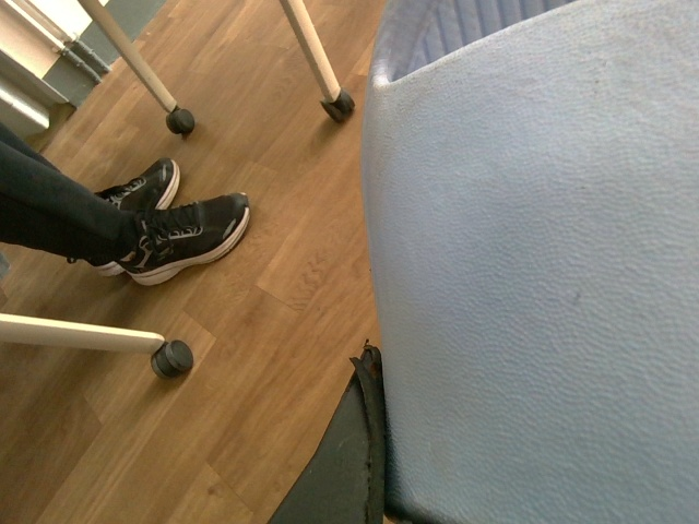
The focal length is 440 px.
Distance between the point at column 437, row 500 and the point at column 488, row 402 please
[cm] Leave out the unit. 1.7
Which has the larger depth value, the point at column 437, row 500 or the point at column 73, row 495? point at column 73, row 495
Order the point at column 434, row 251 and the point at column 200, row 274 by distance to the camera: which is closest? point at column 434, row 251
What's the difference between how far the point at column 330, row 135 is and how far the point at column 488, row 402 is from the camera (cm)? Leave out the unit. 72.7
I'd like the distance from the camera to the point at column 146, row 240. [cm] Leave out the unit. 74.3
